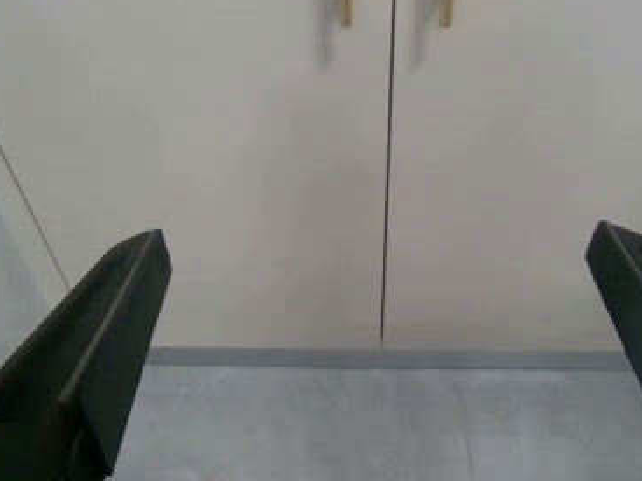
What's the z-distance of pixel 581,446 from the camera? 74.0 cm
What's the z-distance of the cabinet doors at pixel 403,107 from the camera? 53.1 cm
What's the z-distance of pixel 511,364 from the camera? 83.4 cm
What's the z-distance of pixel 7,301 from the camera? 64.3 cm
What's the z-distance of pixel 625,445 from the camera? 74.0 cm
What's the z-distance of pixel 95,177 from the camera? 59.8 cm
